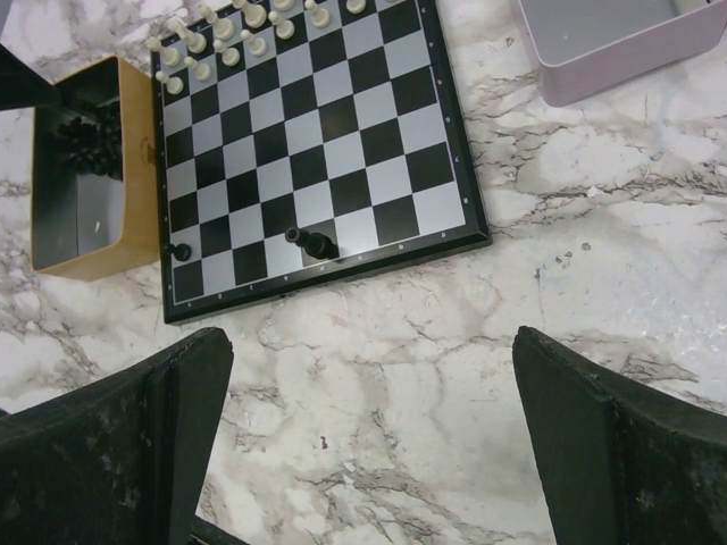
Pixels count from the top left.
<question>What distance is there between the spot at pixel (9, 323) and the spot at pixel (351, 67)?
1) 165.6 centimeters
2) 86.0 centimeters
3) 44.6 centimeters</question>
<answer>3</answer>
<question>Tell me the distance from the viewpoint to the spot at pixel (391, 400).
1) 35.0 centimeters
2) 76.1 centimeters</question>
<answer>1</answer>
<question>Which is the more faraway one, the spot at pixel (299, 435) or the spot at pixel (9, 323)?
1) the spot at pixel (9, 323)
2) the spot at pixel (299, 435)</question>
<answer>1</answer>
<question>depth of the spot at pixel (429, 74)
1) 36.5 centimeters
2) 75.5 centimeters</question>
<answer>1</answer>
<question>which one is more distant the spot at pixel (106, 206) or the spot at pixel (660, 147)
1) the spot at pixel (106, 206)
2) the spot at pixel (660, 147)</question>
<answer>1</answer>
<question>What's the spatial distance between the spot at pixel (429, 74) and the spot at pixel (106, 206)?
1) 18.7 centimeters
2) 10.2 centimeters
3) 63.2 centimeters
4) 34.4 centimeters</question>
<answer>4</answer>
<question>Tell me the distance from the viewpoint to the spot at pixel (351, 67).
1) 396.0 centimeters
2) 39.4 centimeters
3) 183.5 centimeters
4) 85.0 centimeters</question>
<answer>2</answer>
